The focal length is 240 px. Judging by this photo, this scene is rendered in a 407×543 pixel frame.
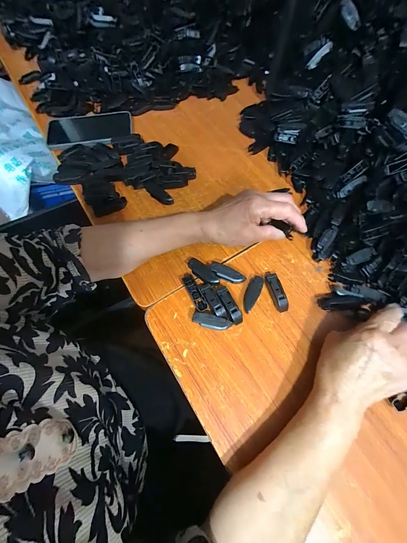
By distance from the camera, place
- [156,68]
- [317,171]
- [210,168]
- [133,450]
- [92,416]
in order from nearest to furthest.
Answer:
[92,416], [133,450], [317,171], [210,168], [156,68]

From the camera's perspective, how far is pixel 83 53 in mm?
511

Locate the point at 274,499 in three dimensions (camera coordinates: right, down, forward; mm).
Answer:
(68, 219, 227)

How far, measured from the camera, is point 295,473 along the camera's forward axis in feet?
0.77

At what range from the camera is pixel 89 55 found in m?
0.50

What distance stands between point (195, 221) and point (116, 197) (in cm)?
16.4

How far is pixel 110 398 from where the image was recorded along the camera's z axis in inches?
12.75

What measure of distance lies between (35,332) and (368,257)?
43.9cm

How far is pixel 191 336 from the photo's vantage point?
328 millimetres

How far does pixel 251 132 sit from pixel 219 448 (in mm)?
523

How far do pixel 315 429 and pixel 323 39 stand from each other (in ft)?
2.04

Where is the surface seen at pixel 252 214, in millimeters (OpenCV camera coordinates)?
(64, -74, 307)

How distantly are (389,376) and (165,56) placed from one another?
0.68 m

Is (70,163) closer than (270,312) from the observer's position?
No

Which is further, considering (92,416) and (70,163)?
(70,163)

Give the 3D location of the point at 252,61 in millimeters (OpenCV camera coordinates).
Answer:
(110, -470, 529)

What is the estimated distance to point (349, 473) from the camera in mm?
276

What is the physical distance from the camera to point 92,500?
0.664 feet

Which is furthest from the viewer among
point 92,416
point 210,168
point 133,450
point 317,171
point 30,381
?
point 210,168

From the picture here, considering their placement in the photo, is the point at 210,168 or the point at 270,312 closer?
the point at 270,312

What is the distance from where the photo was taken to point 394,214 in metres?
0.34

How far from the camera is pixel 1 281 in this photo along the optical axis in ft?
0.78

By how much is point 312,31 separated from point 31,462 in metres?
0.72
